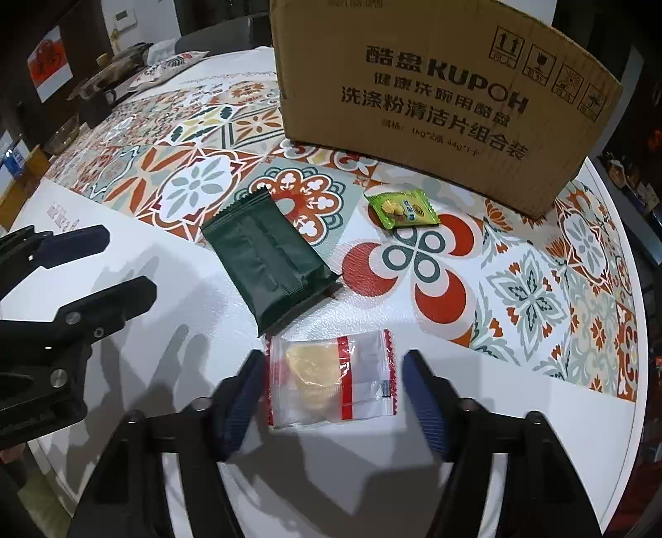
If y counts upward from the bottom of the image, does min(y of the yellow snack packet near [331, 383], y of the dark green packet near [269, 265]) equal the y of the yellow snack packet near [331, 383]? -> yes
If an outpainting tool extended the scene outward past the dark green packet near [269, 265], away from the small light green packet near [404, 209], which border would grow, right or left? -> left
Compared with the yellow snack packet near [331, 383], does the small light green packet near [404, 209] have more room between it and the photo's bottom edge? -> yes
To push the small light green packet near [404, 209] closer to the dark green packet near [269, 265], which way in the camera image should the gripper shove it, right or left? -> left
